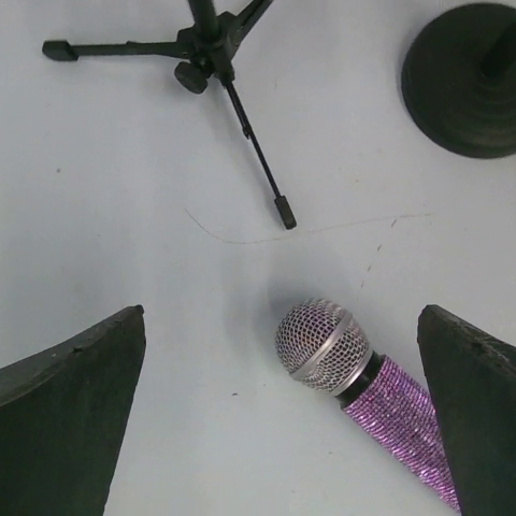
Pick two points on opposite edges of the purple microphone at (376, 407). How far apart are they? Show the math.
Actual span: about 3.8 cm
Opposite edges: (361, 427), (404, 373)
Span in pixels = sqrt((404 - 361)^2 + (427 - 373)^2) = 69 px
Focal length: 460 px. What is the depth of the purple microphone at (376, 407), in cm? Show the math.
Depth = focal length * actual span / span in pixels = 460 * 3.8 / 69 = 25.3 cm
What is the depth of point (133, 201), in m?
0.311
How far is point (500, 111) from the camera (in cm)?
30.2
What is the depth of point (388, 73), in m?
0.323
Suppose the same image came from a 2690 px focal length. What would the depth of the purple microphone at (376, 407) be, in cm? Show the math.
Depth = focal length * actual span / span in pixels = 2690 * 3.8 / 69 = 148.1 cm
